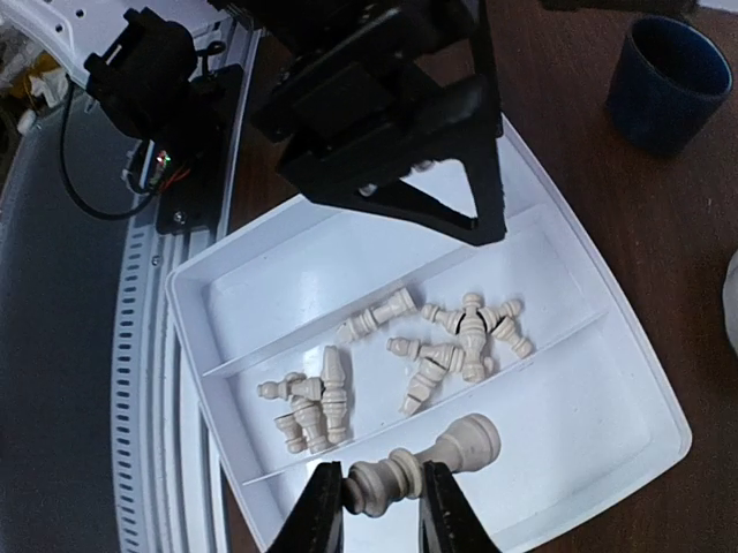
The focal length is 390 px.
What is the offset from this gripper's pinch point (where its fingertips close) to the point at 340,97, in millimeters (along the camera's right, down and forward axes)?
(-11, -101, 4)

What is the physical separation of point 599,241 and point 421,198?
0.596 ft

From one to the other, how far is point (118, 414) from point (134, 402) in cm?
2.6

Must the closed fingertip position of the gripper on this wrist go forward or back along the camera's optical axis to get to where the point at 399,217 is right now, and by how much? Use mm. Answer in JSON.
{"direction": "forward", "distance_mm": 47}

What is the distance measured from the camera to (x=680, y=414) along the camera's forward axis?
0.563ft

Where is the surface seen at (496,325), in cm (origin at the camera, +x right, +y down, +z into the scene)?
(7.8, 3.3, 24.2)

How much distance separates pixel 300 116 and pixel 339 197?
0.101ft

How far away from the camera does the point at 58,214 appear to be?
388 millimetres

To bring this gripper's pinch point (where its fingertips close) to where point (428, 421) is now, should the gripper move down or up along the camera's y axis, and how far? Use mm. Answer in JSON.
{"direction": "down", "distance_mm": 41}

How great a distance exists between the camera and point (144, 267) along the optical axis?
1.071 feet

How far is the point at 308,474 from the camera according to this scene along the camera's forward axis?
0.24 m

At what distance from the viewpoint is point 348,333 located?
258 millimetres

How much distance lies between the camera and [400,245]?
278 millimetres

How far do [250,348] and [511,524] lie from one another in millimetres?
223

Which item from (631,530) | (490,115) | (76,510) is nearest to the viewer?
(490,115)

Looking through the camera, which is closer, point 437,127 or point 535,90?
point 437,127

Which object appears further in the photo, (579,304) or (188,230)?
(188,230)

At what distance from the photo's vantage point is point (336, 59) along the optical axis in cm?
8.7

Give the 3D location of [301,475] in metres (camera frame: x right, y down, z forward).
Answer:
(-0.051, 0.141, 0.246)

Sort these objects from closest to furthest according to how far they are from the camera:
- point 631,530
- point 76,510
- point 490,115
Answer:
point 490,115, point 631,530, point 76,510

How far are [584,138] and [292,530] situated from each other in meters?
0.33

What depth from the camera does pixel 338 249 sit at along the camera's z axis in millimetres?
287

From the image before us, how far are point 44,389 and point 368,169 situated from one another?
45.5 cm

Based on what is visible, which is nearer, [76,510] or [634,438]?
[634,438]

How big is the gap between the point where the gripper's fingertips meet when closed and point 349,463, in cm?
16.7

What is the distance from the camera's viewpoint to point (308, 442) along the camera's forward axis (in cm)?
24.2

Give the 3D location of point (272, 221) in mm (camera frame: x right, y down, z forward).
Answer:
(-72, -37, 268)
